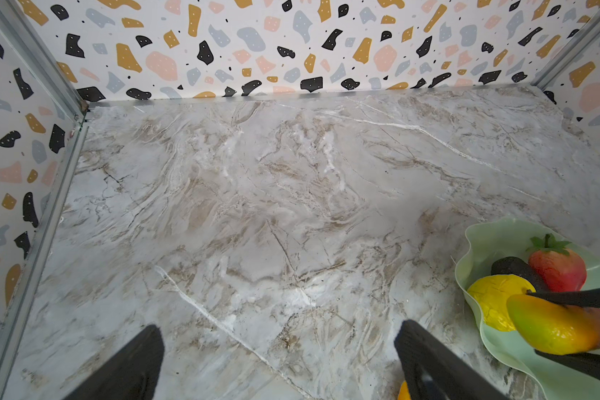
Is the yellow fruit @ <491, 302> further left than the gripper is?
No

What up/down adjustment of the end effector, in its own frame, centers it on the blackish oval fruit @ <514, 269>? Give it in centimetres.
Down 14.3 centimetres

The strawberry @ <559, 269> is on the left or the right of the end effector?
Right

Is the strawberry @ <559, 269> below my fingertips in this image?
No

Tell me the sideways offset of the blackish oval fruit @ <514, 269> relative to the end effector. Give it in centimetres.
Right 33.3 centimetres

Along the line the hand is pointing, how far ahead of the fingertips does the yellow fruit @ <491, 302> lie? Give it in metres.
0.156 metres

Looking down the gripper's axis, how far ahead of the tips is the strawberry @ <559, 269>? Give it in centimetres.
18.1 centimetres

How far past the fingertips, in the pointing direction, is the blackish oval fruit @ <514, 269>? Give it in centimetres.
19.6 centimetres

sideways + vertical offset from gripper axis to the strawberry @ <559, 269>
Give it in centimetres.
Right 37.4 centimetres, then down 13.1 centimetres

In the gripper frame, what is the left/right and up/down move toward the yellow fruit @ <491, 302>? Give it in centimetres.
Right 27.5 centimetres, then down 15.9 centimetres

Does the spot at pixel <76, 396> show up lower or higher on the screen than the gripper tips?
Lower

